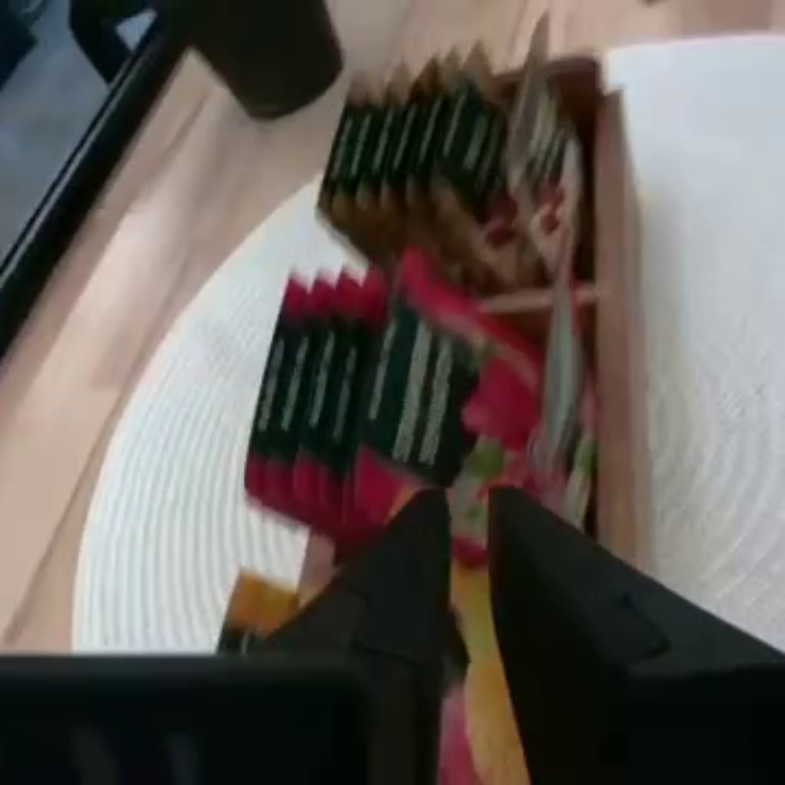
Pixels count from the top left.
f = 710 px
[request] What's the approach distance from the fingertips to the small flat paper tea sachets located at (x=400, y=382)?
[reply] The small flat paper tea sachets located at (x=400, y=382): 5.3 centimeters.
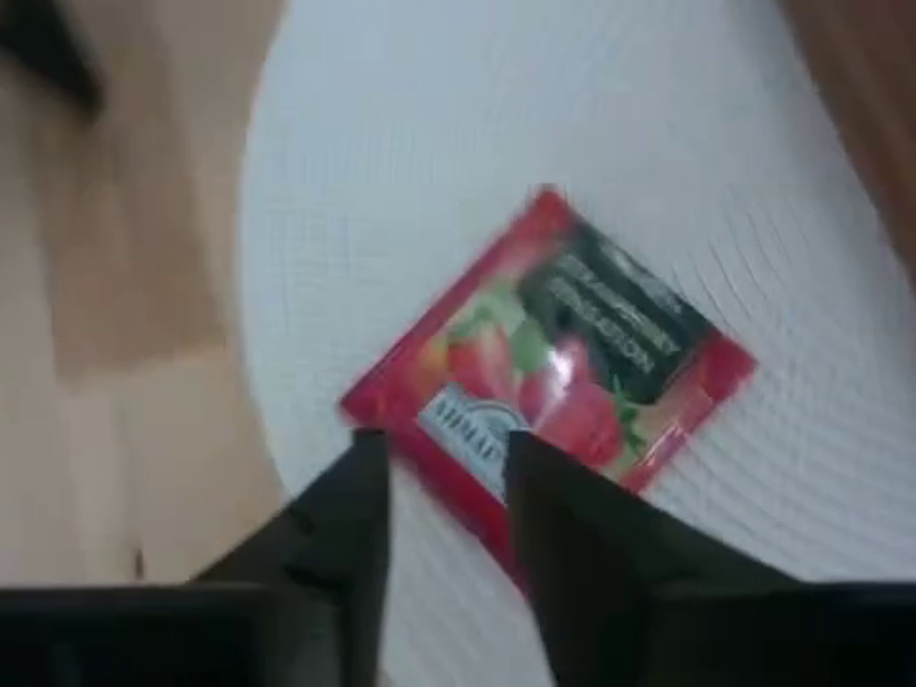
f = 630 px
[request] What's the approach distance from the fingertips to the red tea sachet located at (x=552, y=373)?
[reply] The red tea sachet located at (x=552, y=373): 4.1 centimeters.
